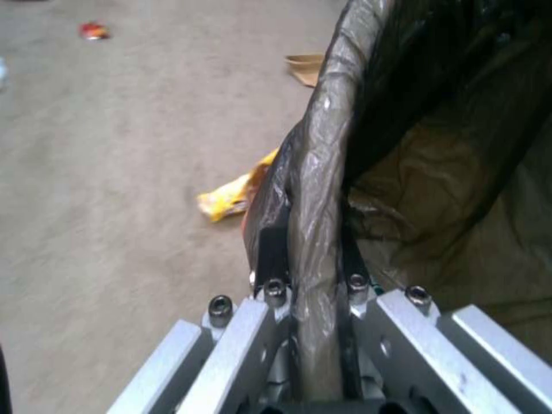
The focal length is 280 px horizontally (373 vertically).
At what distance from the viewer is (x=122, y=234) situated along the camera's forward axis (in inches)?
16.80

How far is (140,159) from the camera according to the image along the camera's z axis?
1.680ft

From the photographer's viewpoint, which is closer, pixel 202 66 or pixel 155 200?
pixel 155 200

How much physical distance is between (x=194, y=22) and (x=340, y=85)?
85.4cm

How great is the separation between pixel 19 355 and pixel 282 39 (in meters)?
0.796

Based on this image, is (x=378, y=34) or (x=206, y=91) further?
(x=206, y=91)

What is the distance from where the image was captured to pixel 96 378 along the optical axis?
32.9cm

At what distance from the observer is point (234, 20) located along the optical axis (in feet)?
2.795

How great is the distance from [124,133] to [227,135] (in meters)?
0.199

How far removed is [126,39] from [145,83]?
21.5cm

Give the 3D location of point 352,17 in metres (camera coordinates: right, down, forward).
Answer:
(0.035, -0.067, 0.130)

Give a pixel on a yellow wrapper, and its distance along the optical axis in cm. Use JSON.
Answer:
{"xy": [230, 198], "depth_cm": 47.3}

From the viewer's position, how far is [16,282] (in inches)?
14.57

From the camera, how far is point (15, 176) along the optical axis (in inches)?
18.95

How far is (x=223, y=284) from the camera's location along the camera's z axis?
0.417 metres

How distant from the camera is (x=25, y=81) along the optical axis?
0.639 meters

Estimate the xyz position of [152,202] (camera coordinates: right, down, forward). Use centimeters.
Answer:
(-20.3, -1.1, 46.6)

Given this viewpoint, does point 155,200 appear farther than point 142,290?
Yes
